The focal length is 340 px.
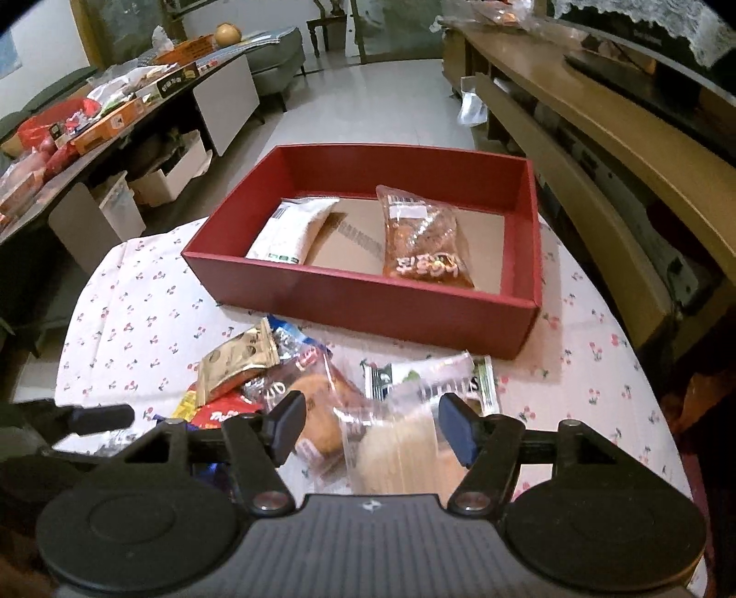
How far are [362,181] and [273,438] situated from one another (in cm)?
33.2

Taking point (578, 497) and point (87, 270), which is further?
point (87, 270)

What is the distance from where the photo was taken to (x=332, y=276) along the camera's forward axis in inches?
8.77

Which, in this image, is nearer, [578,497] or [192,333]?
[578,497]

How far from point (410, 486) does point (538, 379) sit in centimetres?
13.4

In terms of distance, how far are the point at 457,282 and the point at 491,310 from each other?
0.079 m

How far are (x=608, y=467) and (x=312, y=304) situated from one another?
0.754 ft

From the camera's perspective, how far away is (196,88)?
762mm

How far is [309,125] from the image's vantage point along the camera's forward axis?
125.0 cm

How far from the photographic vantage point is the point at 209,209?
94.5 centimetres

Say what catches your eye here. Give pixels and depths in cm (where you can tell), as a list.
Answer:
- white packet [293,226]: 32.3 cm
- orange-red packet [424,238]: 28.7 cm
- red box [368,298]: 23.1 cm
- pale cake [400,450]
- cluttered counter [114,115]: 47.2 cm

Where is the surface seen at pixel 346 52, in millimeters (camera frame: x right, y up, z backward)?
(-207, 2208, -2176)

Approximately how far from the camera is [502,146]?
2.335 ft

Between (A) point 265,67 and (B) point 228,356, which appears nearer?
(B) point 228,356

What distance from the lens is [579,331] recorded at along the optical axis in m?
0.249

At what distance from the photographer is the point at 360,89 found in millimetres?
1509

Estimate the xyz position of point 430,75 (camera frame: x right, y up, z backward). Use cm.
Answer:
(34.2, 141.5, -158.4)

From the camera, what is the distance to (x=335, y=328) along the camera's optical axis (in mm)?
279
